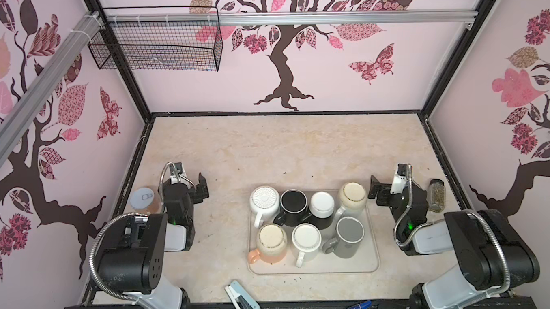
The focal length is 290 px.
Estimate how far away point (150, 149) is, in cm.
111.6
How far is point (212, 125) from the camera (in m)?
1.199
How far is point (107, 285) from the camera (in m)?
0.453
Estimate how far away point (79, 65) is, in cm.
85.3
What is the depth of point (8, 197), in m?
0.624
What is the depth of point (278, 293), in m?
0.799
